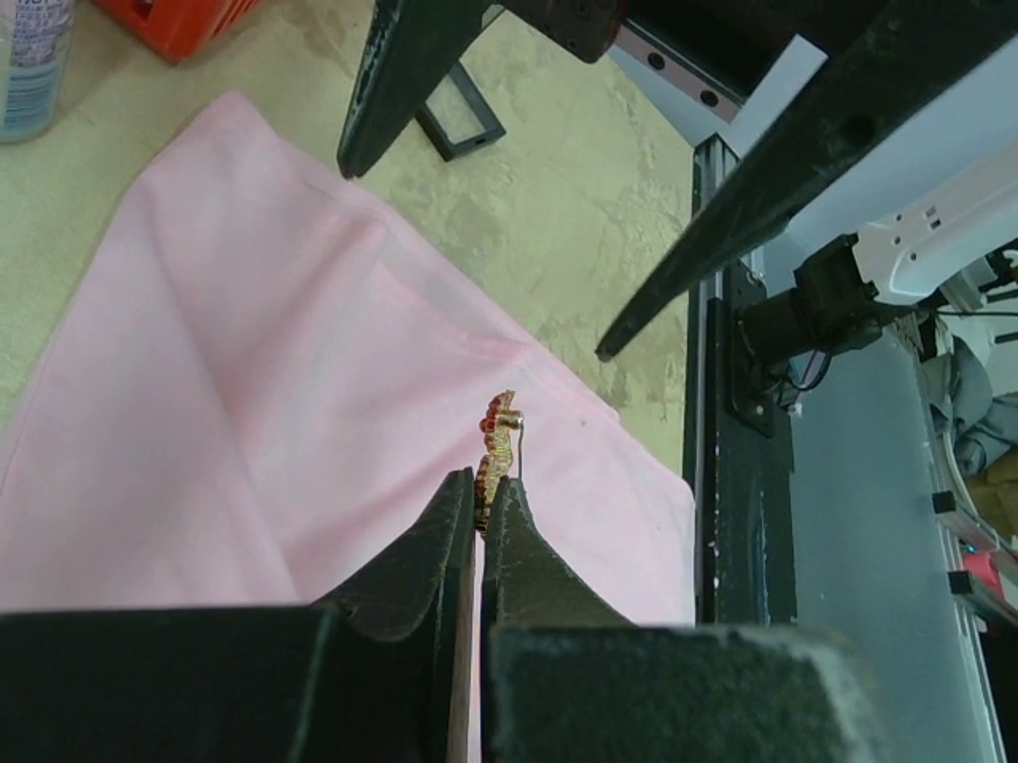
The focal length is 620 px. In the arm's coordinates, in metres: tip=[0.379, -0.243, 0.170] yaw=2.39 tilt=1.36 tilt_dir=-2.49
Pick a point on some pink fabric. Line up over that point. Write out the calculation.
Pink fabric: at (271, 369)
Where the gripper would land: (292, 565)
Error right in the image ≈ -0.016 m
Error up in the image ≈ 0.089 m
Image right, in the arm's axes = (cos(yaw), sin(yaw)) = (cos(2.39), sin(2.39)) = (-0.731, 0.683)
Image up, in the arm's axes = (-sin(yaw), cos(yaw)) = (-0.683, -0.731)
Move = error right × image right + error up × image up = -0.016 × (-0.731, 0.683) + 0.089 × (-0.683, -0.731) = (-0.049, -0.076) m
New position = tip + move = (0.379, -0.243) + (-0.049, -0.076) = (0.330, -0.319) m
Length of the move = √((-0.049)² + (-0.076)²) = 0.090 m
Lined up before the move (within 0.02 m)? 0.090 ≥ 0.02, so no
